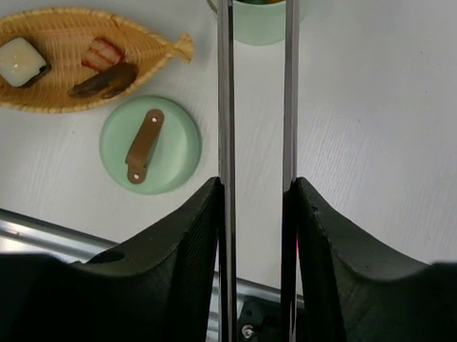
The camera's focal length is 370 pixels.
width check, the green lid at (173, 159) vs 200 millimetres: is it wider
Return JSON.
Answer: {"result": false}
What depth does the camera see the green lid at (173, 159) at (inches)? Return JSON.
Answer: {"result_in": 15.5}
